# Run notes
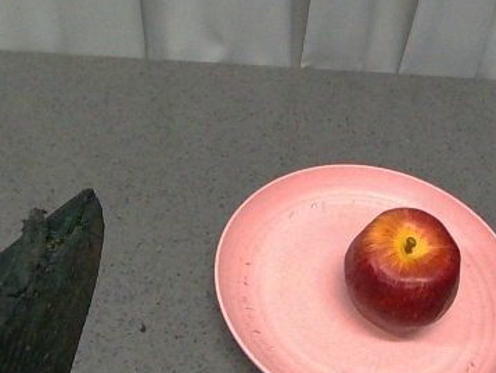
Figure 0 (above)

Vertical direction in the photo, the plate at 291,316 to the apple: up.
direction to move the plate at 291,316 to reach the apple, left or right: right
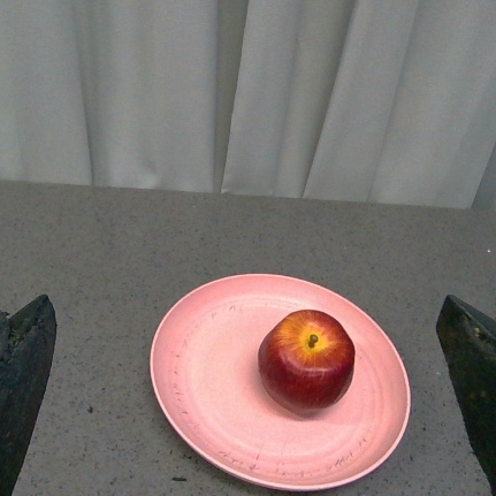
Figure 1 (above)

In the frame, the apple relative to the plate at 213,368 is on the right.
